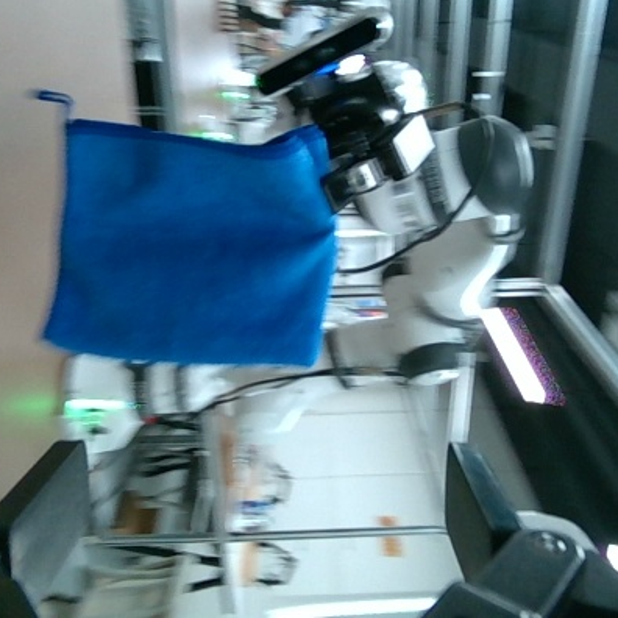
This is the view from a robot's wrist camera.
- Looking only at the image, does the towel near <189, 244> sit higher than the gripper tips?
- Yes.
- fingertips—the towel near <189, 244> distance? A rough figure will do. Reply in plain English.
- Distance from the fingertips to the towel near <189, 244>: 22 cm.
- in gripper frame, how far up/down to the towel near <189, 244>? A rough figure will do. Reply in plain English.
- Move the gripper 5 cm up.
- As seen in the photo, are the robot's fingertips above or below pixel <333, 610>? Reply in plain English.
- The robot's fingertips appear above pixel <333, 610> in the photo.
